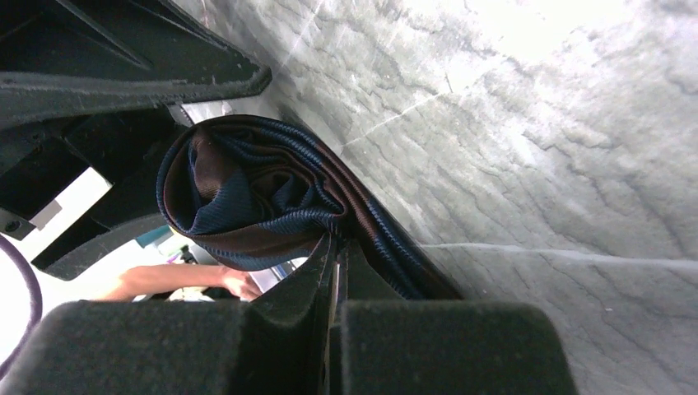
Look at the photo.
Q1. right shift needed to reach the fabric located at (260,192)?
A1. no

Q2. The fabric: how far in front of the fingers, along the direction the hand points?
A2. 1.3 cm

